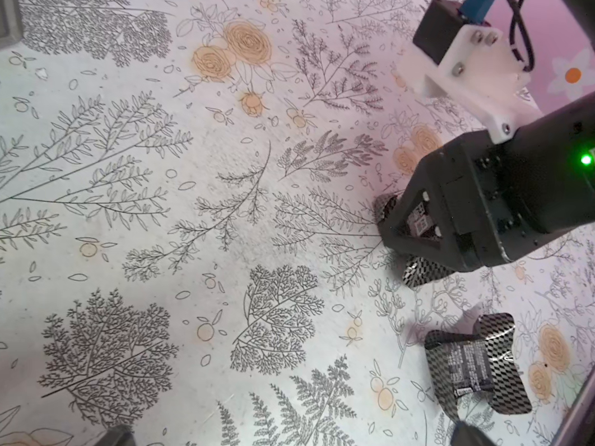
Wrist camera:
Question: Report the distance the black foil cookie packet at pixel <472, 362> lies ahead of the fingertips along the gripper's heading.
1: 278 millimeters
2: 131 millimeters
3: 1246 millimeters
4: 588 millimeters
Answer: 2: 131 millimeters

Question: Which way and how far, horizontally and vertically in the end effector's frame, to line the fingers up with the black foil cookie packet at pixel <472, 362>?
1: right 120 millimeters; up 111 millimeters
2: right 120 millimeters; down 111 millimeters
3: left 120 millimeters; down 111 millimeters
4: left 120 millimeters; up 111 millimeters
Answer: 2: right 120 millimeters; down 111 millimeters

